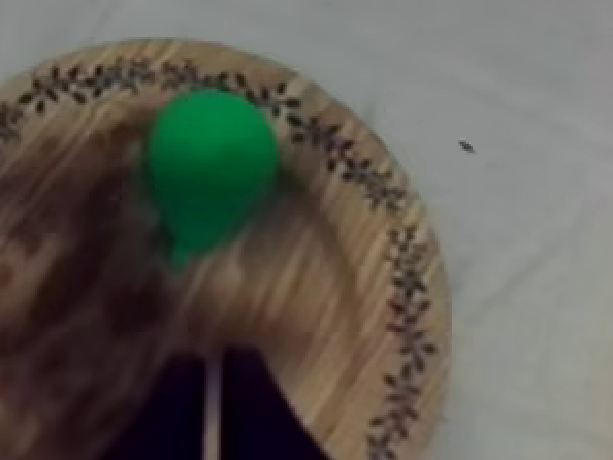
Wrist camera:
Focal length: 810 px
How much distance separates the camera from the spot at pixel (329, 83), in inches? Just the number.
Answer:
17.5
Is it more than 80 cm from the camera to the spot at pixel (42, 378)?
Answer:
no
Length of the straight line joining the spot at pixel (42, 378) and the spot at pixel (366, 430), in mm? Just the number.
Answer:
171
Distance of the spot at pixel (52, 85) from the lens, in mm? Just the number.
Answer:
416
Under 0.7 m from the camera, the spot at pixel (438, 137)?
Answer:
yes
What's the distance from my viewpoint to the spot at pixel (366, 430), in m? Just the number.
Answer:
0.406
